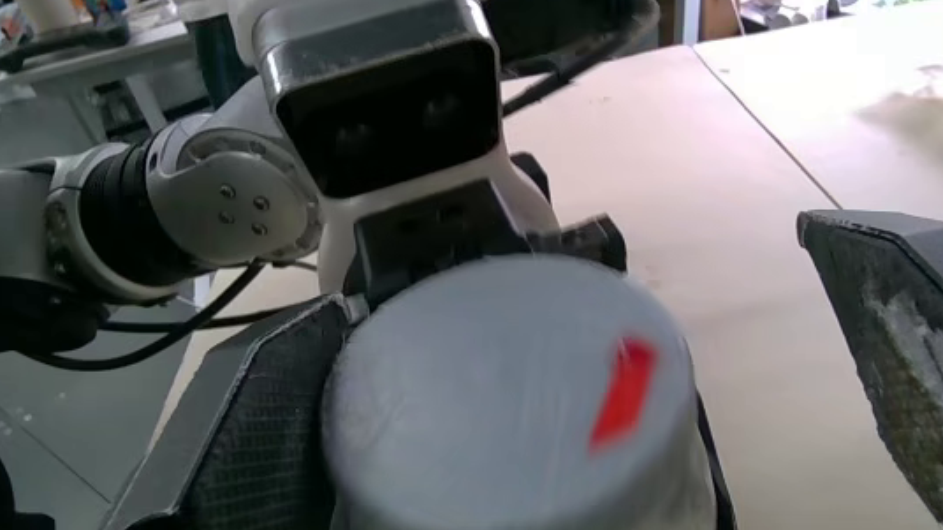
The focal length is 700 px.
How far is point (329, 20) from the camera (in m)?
0.120
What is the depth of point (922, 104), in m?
0.480
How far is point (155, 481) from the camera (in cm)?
6.2
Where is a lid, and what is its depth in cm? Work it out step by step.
Location: (512, 421)
Endpoints: (324, 408), (694, 408)
Span in the image = 694 - 324 = 370 px
Physical span ≈ 4.7 cm
Distance = focal length × physical span / span in the image = 700 × 4.7 / 370 = 8.9 cm
